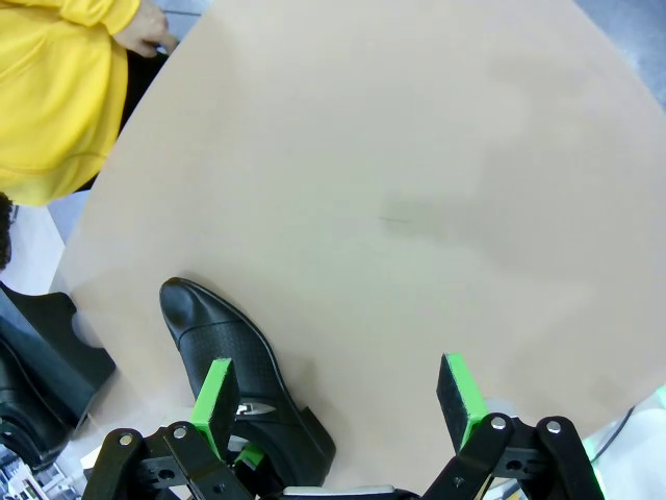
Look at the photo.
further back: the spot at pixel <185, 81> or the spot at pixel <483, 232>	The spot at pixel <185, 81>
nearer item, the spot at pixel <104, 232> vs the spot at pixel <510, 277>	The spot at pixel <510, 277>
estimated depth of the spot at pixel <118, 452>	78 millimetres
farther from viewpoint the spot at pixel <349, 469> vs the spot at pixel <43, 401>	The spot at pixel <43, 401>
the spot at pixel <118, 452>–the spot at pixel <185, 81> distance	382 millimetres
